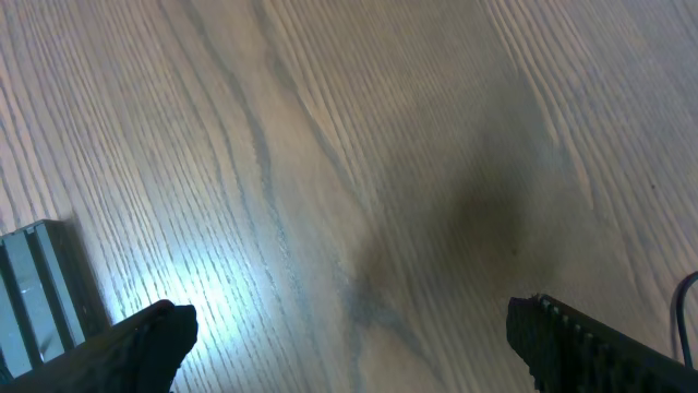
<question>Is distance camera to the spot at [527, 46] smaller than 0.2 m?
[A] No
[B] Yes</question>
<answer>[A] No</answer>
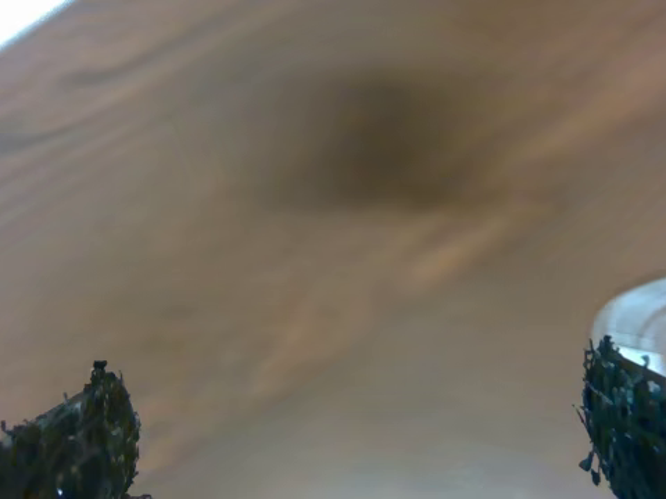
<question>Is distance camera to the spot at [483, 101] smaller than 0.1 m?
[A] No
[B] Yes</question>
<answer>[A] No</answer>
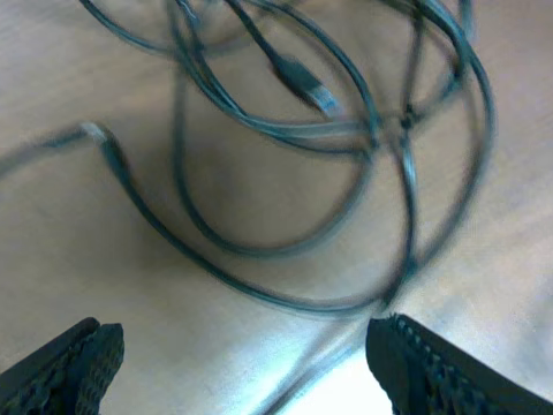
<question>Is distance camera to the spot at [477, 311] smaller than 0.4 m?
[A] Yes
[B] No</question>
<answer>[A] Yes</answer>
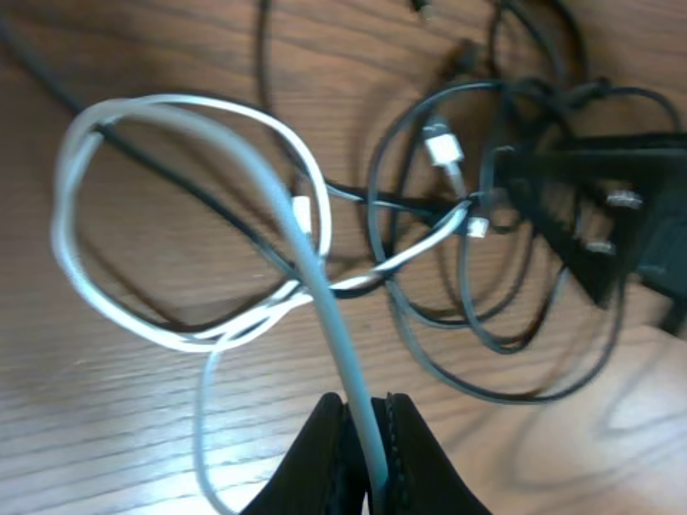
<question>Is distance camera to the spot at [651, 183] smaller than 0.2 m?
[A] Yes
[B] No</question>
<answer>[A] Yes</answer>
